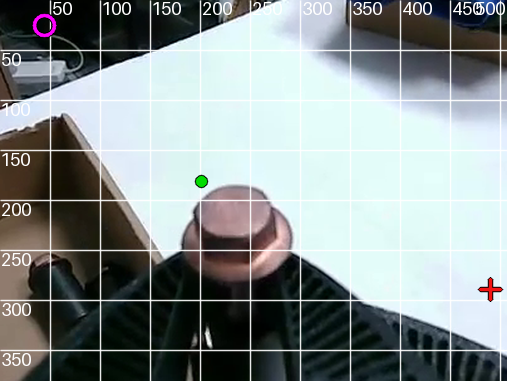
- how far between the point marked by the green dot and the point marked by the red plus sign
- about 15.5 cm
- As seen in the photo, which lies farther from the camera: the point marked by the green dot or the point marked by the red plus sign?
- the point marked by the green dot
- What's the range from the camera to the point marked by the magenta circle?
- about 140.4 cm
